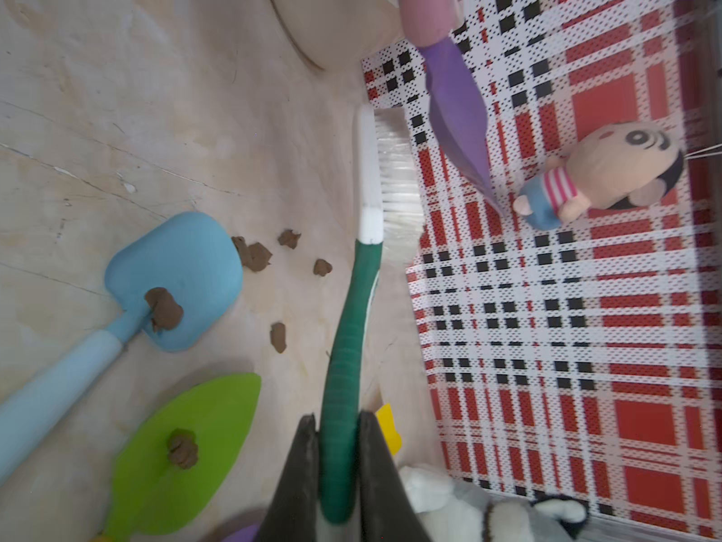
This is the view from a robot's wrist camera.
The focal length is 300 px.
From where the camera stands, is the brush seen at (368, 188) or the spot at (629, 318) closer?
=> the brush seen at (368, 188)
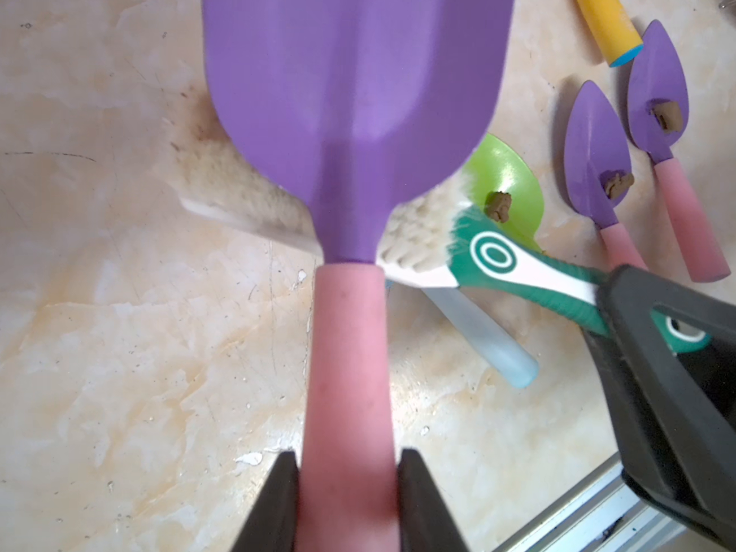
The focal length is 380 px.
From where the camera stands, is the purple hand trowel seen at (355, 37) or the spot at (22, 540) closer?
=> the purple hand trowel seen at (355, 37)
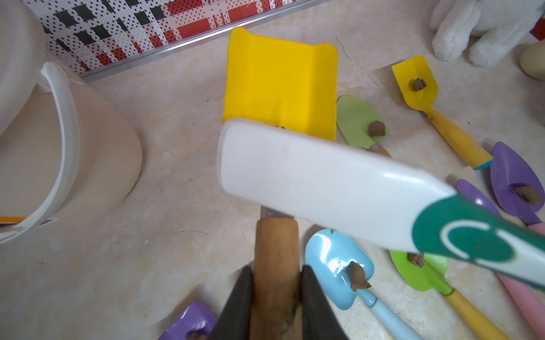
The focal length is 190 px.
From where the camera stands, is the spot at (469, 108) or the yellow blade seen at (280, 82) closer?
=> the yellow blade seen at (280, 82)
